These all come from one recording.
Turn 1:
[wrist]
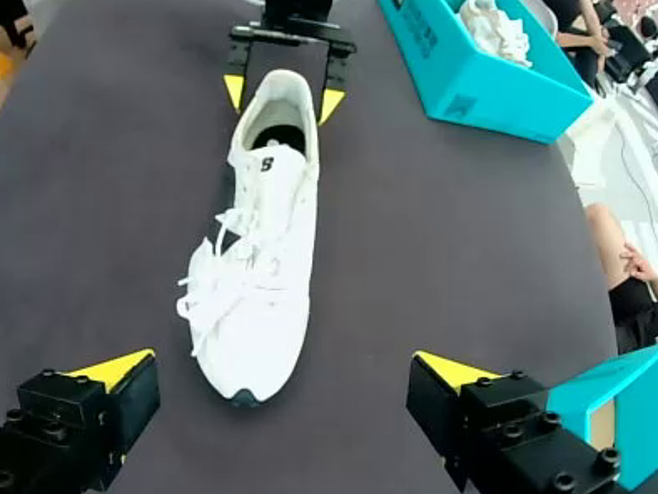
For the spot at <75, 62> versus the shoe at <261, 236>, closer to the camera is the shoe at <261, 236>.
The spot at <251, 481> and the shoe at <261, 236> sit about 22.4 centimeters from each other.
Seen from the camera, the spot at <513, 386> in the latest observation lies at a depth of 7.7 centimeters.
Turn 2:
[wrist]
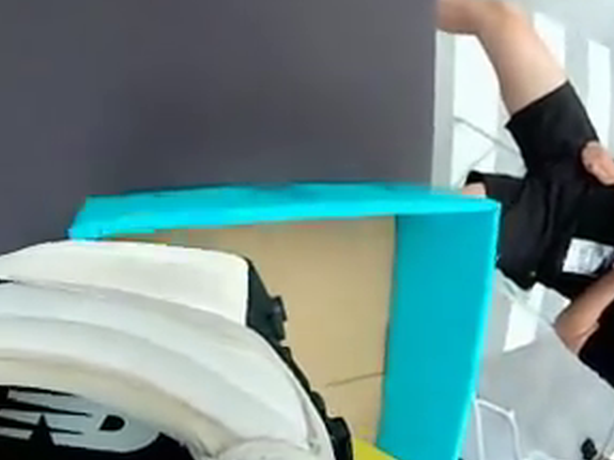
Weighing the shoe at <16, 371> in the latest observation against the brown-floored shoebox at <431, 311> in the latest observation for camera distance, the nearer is the shoe.
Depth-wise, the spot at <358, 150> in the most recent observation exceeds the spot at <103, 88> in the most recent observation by 10.4 centimeters.
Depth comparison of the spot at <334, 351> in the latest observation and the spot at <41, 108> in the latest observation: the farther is the spot at <334, 351> in the latest observation.
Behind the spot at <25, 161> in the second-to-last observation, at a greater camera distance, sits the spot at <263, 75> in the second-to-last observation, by 13.6 centimeters.
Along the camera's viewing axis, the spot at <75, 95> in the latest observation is 31.7 centimeters out.
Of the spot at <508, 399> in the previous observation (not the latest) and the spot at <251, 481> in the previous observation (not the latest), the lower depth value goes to the spot at <508, 399> in the previous observation (not the latest).
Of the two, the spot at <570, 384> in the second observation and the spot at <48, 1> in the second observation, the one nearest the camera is the spot at <48, 1> in the second observation.
